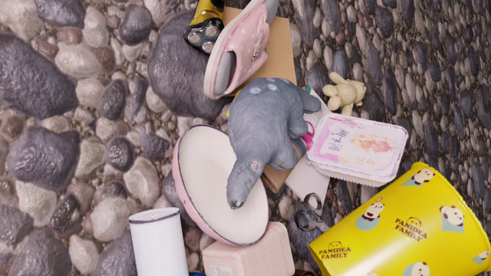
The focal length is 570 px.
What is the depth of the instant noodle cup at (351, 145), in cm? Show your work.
Edge pixels: (313, 138), (401, 159)
Physical span ≈ 17.3 cm
Span in pixels = √((401 − 313)² + (159 − 138)²) = 90 px
Distance = focal length × physical span ÷ span in pixels = 570 × 17.3 ÷ 90 = 109.6 cm
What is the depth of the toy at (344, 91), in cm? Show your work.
Edge pixels: (322, 88), (362, 103)
Physical span ≈ 8.7 cm
Span in pixels = √((362 − 322)² + (103 − 88)²) = 43 px
Distance = focal length × physical span ÷ span in pixels = 570 × 8.7 ÷ 43 = 115.3 cm
